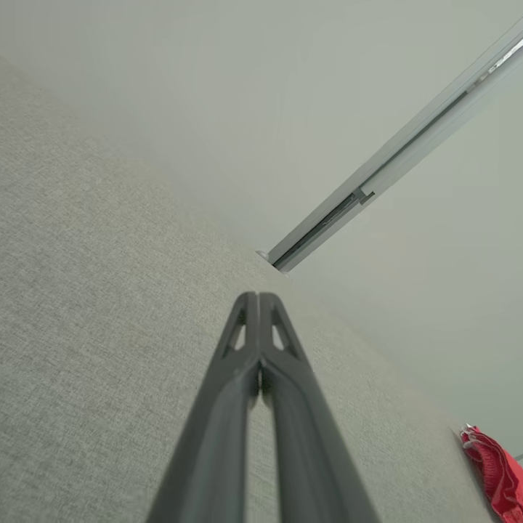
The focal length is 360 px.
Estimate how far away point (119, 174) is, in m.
0.35
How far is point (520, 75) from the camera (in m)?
0.61
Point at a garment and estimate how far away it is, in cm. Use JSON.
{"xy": [510, 482], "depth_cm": 45.3}
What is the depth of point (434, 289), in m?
0.85
